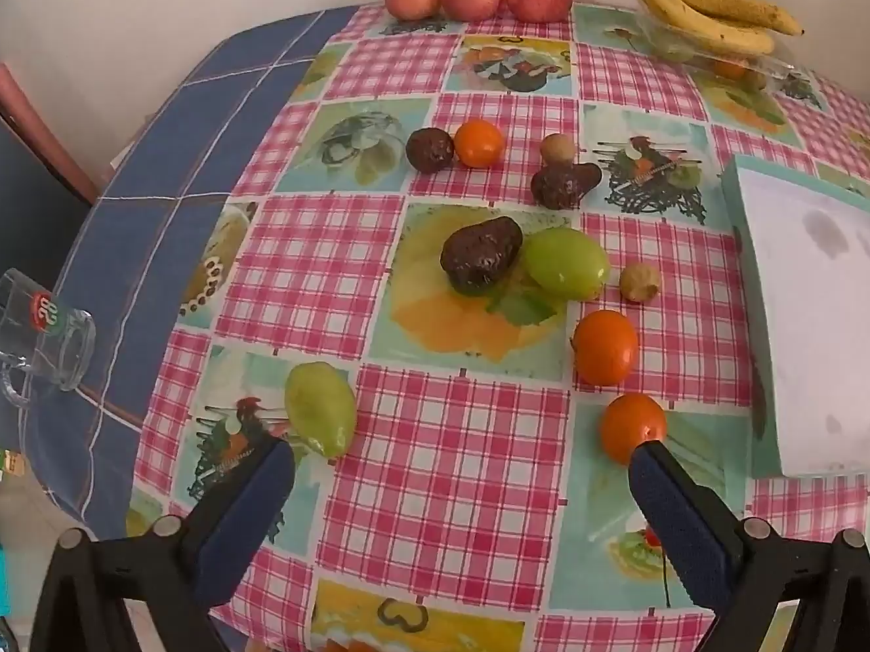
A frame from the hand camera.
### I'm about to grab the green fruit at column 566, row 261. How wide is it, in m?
0.049 m

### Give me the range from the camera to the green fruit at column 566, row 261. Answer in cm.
20.9 cm

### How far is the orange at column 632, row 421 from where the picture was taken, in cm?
17.7 cm

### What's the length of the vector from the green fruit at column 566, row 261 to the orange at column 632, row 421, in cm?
9.0 cm

